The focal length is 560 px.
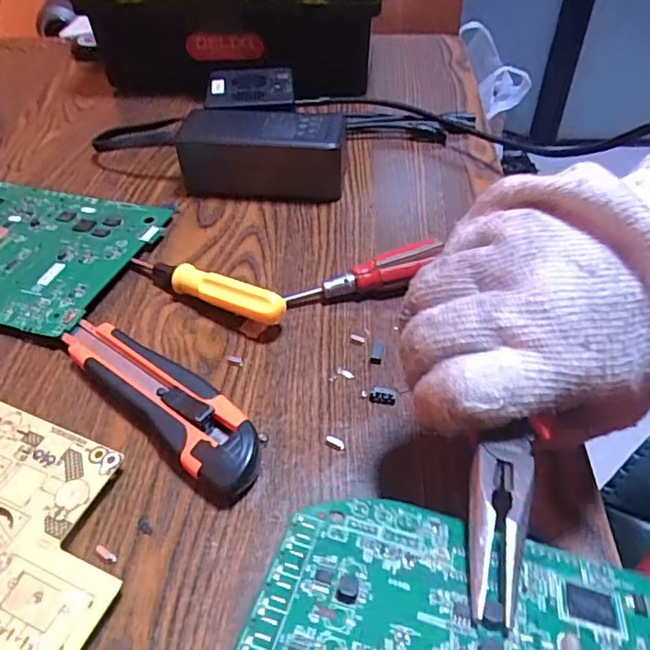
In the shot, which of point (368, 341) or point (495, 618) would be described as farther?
point (368, 341)

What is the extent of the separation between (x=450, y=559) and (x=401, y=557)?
0.59 inches

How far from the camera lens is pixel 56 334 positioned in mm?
339

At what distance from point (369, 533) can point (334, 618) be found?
31 millimetres

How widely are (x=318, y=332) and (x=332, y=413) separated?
6.0cm

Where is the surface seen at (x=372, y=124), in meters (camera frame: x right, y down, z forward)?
(0.043, -0.184, 0.515)

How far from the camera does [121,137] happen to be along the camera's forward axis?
0.464m

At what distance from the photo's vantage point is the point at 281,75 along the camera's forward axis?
0.492m

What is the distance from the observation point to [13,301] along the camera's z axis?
0.361 m

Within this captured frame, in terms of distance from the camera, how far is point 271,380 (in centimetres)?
32.6

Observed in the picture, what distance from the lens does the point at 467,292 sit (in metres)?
0.206

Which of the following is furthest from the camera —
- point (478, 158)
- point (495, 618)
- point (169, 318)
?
point (478, 158)

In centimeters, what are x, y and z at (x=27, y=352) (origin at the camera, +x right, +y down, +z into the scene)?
(-18.2, 1.7, 34.3)

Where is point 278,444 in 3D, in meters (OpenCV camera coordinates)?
(-0.024, 0.063, 0.296)

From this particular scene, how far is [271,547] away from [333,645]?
122 millimetres

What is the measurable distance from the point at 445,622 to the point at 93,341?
0.862 feet

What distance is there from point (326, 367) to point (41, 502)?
16.1 centimetres

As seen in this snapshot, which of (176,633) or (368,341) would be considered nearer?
(176,633)

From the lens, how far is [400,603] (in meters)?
0.154

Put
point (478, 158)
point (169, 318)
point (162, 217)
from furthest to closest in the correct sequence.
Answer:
point (478, 158) > point (162, 217) > point (169, 318)

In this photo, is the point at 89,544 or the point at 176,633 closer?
the point at 176,633

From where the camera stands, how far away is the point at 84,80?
64.0 cm

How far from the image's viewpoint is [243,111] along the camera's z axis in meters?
0.451
